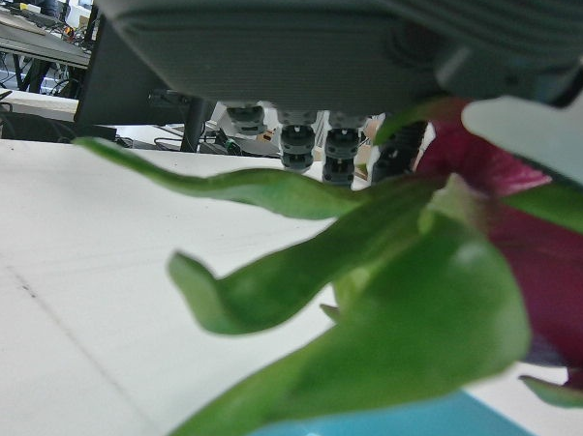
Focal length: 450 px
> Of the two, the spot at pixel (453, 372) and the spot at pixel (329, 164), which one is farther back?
the spot at pixel (329, 164)
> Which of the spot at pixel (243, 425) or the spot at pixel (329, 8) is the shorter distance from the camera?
the spot at pixel (329, 8)
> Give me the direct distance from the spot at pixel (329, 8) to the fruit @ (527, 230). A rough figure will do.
~0.08 metres
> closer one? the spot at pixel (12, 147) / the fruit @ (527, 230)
the fruit @ (527, 230)
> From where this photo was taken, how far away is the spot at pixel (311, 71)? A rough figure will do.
~0.08 metres
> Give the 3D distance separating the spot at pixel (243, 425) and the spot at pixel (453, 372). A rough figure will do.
~0.05 metres
